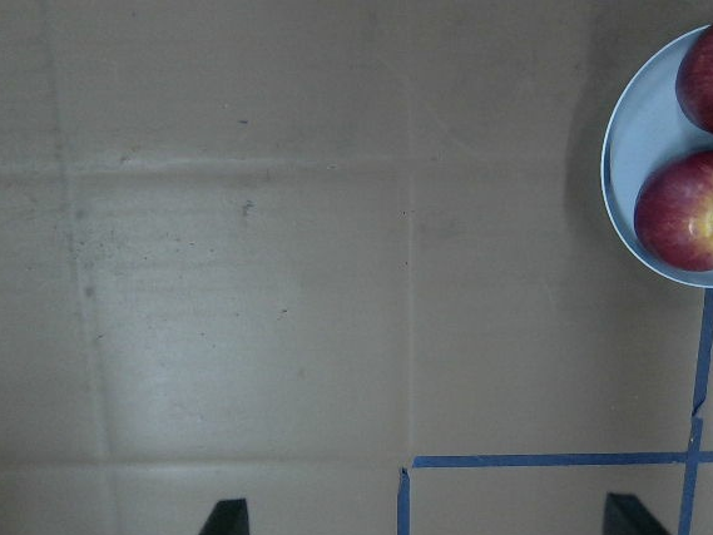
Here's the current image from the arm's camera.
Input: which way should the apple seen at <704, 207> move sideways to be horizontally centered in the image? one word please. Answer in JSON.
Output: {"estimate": "left"}
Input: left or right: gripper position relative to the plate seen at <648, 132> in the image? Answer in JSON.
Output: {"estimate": "left"}
